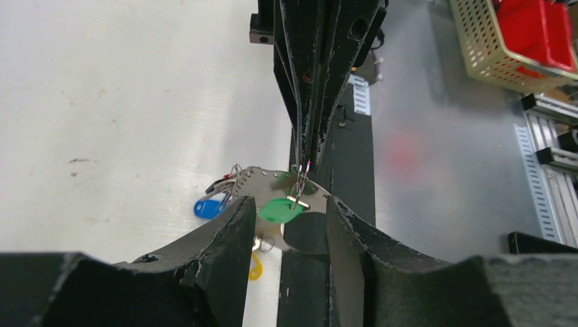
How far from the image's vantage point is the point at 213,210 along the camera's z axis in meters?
0.33

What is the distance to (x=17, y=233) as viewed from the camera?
276 mm

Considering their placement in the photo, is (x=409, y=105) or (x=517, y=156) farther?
(x=517, y=156)

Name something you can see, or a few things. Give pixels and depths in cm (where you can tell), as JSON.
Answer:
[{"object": "green key", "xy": [278, 210], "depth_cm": 20.0}, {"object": "keyring", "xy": [299, 182]}]

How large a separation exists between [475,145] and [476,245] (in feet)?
0.59

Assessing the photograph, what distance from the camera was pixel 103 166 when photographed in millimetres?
318

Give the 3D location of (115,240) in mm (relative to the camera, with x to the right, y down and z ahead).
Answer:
(-181, 76, 299)

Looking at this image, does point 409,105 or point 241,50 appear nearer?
point 241,50

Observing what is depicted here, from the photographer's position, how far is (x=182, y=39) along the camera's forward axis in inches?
15.82

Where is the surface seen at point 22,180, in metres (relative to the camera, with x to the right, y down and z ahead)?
(-0.270, 0.014, 0.291)

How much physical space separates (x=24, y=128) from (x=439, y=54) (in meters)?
0.65

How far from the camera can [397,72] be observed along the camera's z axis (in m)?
0.52

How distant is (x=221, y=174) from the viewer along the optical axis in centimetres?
35.6

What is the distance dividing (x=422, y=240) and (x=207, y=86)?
36.3cm

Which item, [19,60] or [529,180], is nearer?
[19,60]

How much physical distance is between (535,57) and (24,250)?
77.9 centimetres

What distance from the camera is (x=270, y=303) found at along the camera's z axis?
324 mm

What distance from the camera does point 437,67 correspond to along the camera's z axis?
55.9 cm
